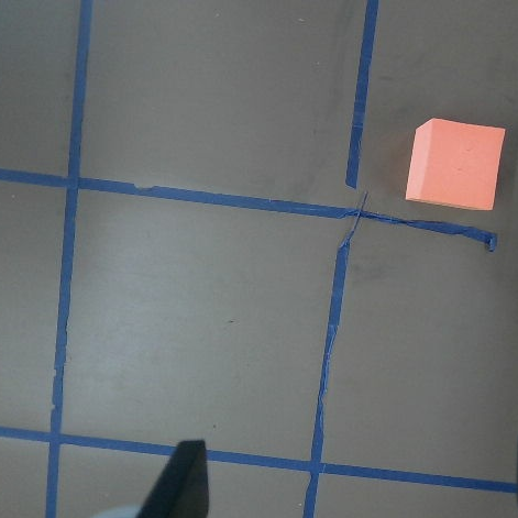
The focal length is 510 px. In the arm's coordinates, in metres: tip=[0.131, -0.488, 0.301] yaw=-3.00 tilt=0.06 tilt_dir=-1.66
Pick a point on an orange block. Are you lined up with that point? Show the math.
Orange block: at (454, 164)
Spot straight below the gripper: (333, 313)
Gap right in the image ≈ 0.095 m
Gap up in the image ≈ 0.123 m
Image right, in the arm's axes = (cos(yaw), sin(yaw)) = (cos(-3.00), sin(-3.00)) = (-0.990, -0.141)
Image up, in the arm's axes = (-sin(yaw), cos(yaw)) = (0.141, -0.990)
Move = gap right × image right + gap up × image up = 0.095 × (-0.990, -0.141) + 0.123 × (0.141, -0.990) = (-0.077, -0.135) m
Target = tip + move = (0.131, -0.488) + (-0.077, -0.135) = (0.054, -0.623) m
Distance to move = √((-0.077)² + (-0.135)²) = 0.155 m
Lined up (within 0.02 m)? 0.155 ≥ 0.02, so no
